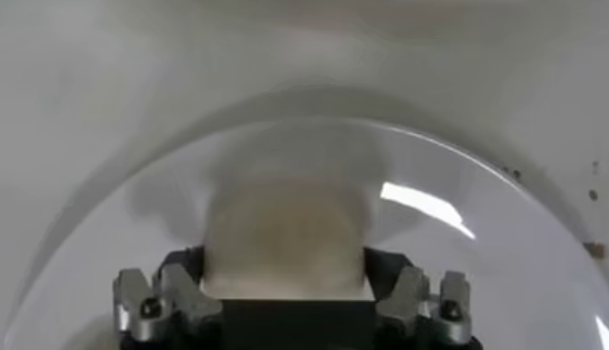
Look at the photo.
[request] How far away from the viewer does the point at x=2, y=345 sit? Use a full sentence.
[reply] The point at x=2, y=345 sits 22.1 centimetres from the camera.
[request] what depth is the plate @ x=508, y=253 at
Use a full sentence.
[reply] The plate @ x=508, y=253 is at a depth of 24.7 centimetres.
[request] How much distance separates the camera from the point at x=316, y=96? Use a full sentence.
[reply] In camera coordinates, the point at x=316, y=96 has a depth of 24.6 centimetres.
